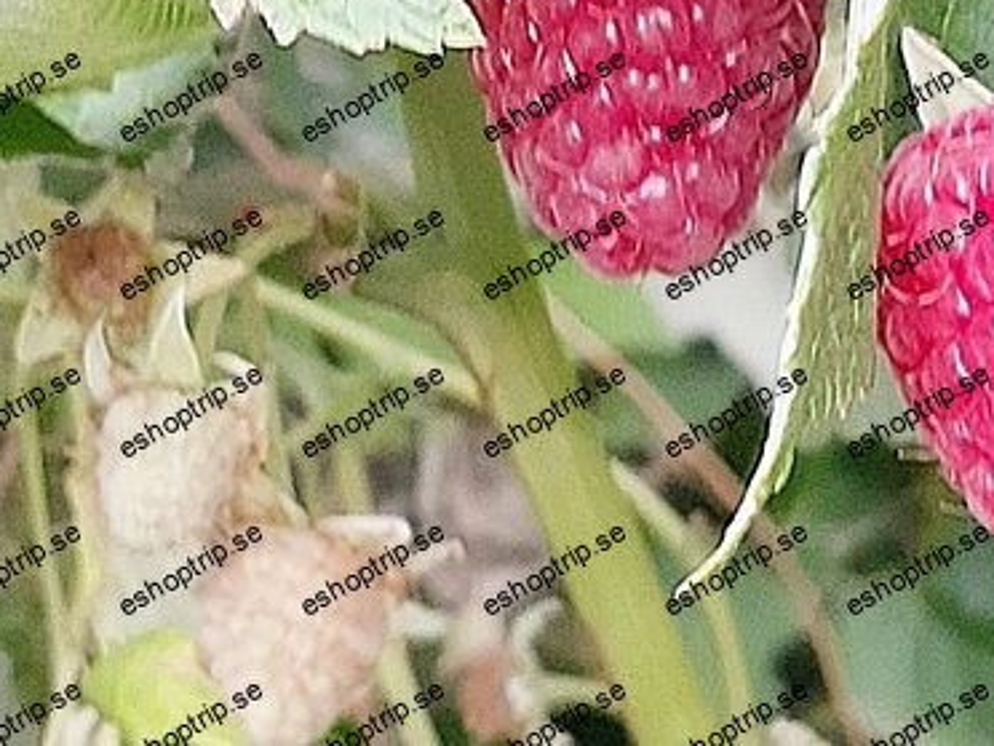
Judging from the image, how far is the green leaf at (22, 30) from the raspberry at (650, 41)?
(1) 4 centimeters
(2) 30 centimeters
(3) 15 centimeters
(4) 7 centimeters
1
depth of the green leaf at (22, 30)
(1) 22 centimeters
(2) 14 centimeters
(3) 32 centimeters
1
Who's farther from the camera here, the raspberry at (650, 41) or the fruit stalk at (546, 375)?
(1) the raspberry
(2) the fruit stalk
2
